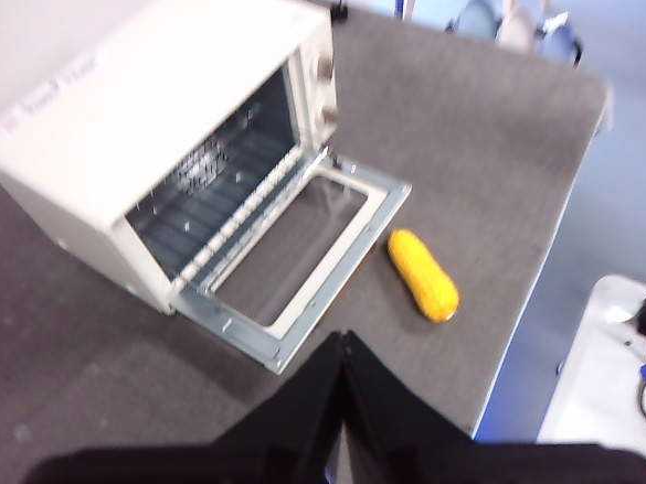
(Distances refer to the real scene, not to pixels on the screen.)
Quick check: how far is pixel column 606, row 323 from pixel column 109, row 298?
approximately 59.8 centimeters
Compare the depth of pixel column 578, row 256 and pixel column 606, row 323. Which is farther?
pixel column 578, row 256
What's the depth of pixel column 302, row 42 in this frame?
approximately 57.3 centimeters
